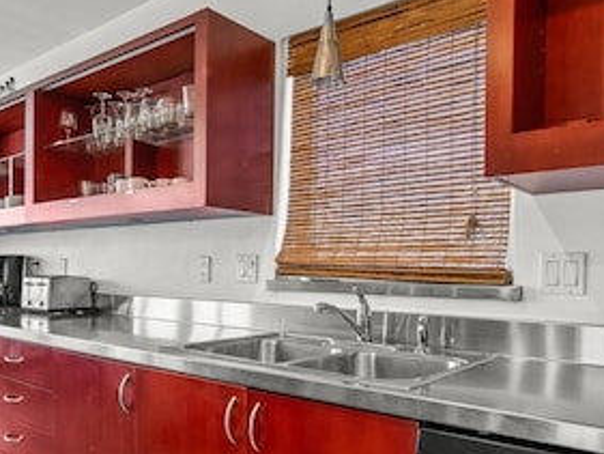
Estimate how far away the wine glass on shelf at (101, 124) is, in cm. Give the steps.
Opposite edges: (103, 92), (102, 149)
True size: about 26.8 cm
Apparent size = sqrt((103 - 102)^2 + (149 - 92)^2) = 57 px
Focal length: about 610 px
Depth = focal length * true size / apparent size = 610 * 26.8 / 57 = 286.8 cm
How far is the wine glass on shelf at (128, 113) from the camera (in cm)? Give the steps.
Opposite edges: (133, 91), (127, 140)
True size: about 22.1 cm
Apparent size = sqrt((133 - 127)^2 + (140 - 91)^2) = 49 px
Depth = focal length * true size / apparent size = 610 * 22.1 / 49 = 275.1 cm
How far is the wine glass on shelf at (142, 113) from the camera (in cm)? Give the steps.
Opposite edges: (145, 88), (143, 137)
True size: about 21.7 cm
Apparent size = sqrt((145 - 143)^2 + (137 - 88)^2) = 49 px
Depth = focal length * true size / apparent size = 610 * 21.7 / 49 = 270.1 cm
